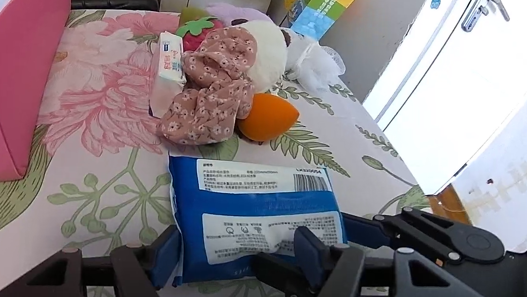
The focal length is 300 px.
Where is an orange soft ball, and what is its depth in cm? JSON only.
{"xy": [268, 117], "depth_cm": 23.1}
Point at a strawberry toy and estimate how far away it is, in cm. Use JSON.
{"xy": [200, 28], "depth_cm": 28.6}
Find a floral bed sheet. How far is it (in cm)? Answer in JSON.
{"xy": [95, 165], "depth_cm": 18.9}
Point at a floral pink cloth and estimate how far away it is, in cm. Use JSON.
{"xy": [209, 93], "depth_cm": 20.2}
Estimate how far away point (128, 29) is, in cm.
31.9
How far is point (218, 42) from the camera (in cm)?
22.3
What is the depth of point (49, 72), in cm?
23.3
